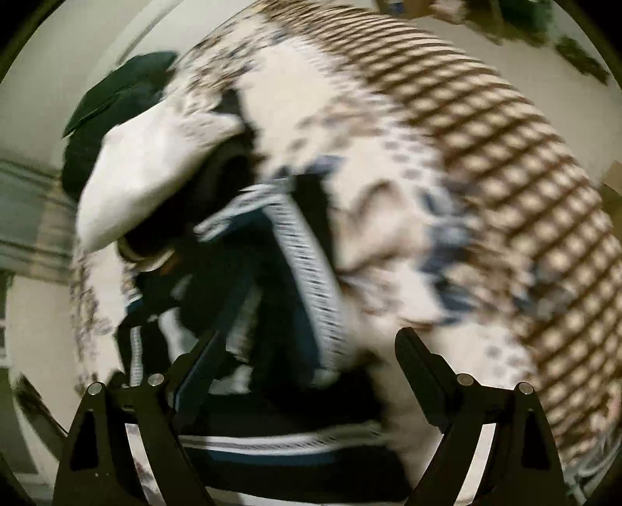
For the point at (x=158, y=157) versus the point at (x=432, y=325), the deeper object is the point at (x=158, y=157).
Along the camera's viewing axis, the point at (x=278, y=173) is 28 centimeters out.
The point at (x=369, y=201) sits 22 centimeters from the camera.
The z-distance from the camera to the point at (x=348, y=265) is 22 centimeters.
Measured from the camera, the point at (x=492, y=273) is 16 centimeters away.
